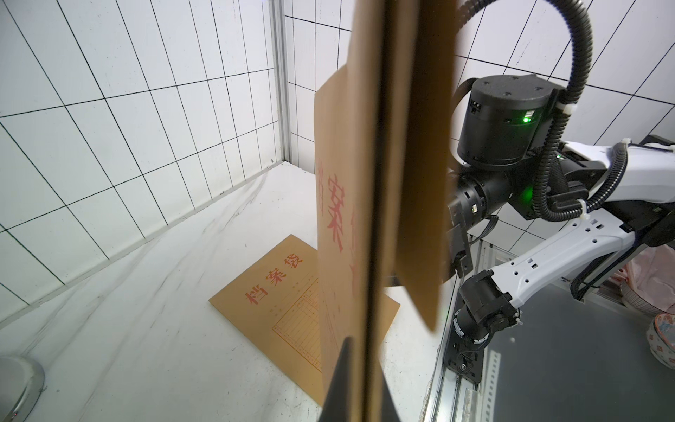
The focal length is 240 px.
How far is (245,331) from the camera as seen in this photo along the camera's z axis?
45.3 cm

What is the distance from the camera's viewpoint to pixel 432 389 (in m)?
0.43

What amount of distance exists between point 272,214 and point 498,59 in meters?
0.65

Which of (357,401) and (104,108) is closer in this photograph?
(357,401)

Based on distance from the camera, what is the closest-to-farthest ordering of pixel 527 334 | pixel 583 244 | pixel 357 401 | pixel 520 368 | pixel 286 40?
pixel 357 401 → pixel 583 244 → pixel 520 368 → pixel 527 334 → pixel 286 40

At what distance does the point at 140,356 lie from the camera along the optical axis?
0.40 meters

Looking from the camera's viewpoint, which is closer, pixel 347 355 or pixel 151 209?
pixel 347 355

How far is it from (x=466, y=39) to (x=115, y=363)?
0.87 meters

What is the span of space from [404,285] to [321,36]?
0.75 m

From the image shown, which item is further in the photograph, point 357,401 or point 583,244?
point 583,244

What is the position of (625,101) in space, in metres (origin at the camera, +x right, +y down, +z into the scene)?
(0.517, -0.196, 0.442)

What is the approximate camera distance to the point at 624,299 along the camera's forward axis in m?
0.60

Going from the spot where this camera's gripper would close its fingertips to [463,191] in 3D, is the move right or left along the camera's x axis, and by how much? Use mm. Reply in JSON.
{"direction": "right", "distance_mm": 102}

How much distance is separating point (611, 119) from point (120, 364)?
0.98 meters

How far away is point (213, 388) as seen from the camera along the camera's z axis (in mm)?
386

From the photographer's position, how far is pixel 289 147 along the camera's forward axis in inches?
36.03

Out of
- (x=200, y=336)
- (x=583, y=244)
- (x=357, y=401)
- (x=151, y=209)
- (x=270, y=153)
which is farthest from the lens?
(x=270, y=153)

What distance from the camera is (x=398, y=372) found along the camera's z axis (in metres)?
0.44

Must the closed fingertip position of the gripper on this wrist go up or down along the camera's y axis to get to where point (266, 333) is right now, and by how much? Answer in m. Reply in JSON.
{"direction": "down", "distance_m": 0.169}

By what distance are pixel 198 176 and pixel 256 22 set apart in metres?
0.42

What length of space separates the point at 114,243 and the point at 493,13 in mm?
941

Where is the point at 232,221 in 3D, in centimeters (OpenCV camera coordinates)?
(-32.3, 2.3, 65.2)

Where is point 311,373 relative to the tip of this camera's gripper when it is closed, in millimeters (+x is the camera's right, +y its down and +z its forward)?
(-67, 217, 324)

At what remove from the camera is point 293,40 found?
697 millimetres

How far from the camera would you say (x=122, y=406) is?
0.36m

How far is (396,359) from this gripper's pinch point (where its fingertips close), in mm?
427

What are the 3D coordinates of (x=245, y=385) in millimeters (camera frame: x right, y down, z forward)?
(-174, 271, 394)
